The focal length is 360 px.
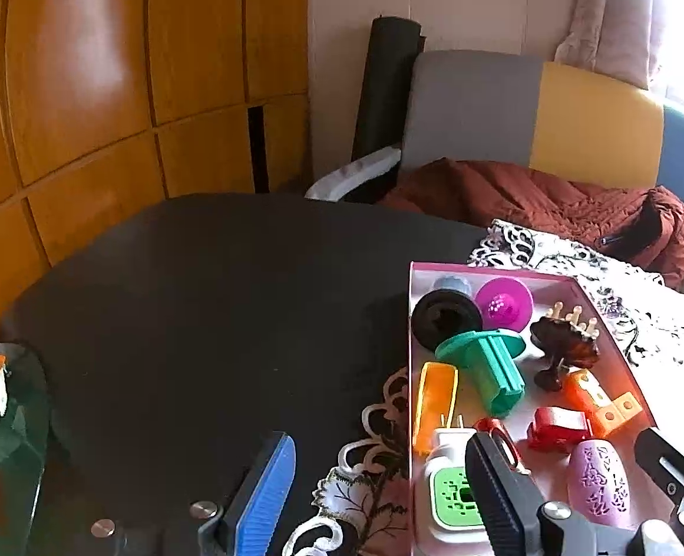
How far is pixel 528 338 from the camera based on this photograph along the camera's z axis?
0.996 feet

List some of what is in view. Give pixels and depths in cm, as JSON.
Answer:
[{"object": "black table", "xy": [199, 331], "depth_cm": 34.7}]

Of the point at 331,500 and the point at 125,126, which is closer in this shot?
the point at 331,500

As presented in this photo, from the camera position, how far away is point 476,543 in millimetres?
127

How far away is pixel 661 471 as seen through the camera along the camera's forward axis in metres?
0.09

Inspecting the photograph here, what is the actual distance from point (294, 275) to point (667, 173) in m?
1.02

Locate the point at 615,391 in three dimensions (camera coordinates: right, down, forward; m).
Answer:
(0.230, 0.087, 0.230)

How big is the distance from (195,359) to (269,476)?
258mm

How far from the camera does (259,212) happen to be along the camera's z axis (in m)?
0.62

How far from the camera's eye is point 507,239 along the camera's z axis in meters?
0.45

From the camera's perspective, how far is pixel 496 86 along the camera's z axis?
0.87m

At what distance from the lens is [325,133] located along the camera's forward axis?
146.4 cm

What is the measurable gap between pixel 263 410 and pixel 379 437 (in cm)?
9.2

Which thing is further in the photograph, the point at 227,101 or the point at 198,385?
the point at 227,101

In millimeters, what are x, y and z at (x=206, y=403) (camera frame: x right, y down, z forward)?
(-112, 97, 266)

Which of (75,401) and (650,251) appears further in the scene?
(650,251)

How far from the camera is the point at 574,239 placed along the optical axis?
601 millimetres

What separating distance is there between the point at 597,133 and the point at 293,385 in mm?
1004
